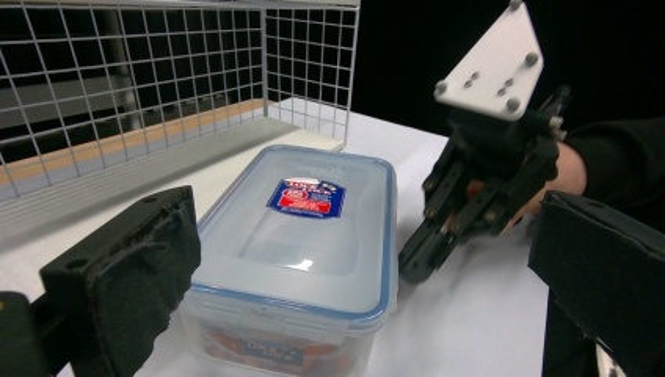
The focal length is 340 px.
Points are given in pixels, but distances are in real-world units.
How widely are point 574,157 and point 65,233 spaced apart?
1.345 feet

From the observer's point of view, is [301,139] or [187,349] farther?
[301,139]

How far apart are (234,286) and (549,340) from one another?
231 millimetres

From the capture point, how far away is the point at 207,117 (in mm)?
595

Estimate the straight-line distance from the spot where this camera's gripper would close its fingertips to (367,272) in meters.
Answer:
0.085

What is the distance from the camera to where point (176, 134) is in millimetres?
514

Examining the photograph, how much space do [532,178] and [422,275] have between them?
95mm

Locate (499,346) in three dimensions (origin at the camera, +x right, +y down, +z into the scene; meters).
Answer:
(0.115, 0.108, 0.232)

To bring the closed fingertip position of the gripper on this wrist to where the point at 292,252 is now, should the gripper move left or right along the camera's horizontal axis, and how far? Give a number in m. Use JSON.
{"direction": "left", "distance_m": 0.033}

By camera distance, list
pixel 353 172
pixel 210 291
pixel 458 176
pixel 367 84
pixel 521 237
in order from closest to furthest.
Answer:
pixel 210 291, pixel 458 176, pixel 353 172, pixel 521 237, pixel 367 84

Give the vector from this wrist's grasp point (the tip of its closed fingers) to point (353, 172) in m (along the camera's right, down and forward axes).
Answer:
(0.008, -0.022, 0.176)

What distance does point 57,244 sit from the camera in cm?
26.5

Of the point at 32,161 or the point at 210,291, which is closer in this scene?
the point at 210,291

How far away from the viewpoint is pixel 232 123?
567 millimetres

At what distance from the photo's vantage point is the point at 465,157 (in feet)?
0.816

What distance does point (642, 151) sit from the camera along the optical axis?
0.882ft

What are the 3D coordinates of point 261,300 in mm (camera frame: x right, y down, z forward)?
(-35, 55, 166)

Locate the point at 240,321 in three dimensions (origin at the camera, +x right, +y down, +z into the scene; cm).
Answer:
(-4.7, 6.8, 17.4)

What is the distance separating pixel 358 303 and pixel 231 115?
20.15 inches

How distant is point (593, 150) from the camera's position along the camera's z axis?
266 mm

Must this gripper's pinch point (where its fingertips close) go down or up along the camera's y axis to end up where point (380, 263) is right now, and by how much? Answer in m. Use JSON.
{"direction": "down", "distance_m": 0.035}

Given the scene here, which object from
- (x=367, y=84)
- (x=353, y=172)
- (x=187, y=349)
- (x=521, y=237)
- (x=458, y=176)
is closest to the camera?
(x=187, y=349)

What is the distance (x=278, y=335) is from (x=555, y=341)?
20.9cm

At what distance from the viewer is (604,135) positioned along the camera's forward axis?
28.3 cm

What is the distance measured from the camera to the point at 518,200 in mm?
221

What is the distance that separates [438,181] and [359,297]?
0.119 m

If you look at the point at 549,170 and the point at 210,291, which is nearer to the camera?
the point at 210,291
